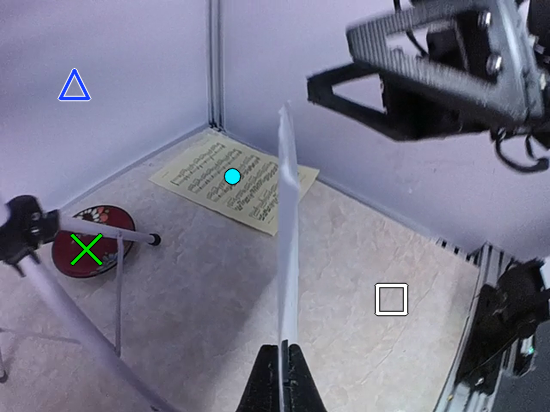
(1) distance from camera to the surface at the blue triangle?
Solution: Approx. 17.5 inches.
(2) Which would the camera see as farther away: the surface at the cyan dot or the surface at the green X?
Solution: The surface at the cyan dot.
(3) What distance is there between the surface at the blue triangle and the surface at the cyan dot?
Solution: Approx. 14.5 inches.
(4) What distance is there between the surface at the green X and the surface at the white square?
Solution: Approx. 19.7 inches.
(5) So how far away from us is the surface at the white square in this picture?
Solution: Approx. 16.8 inches.
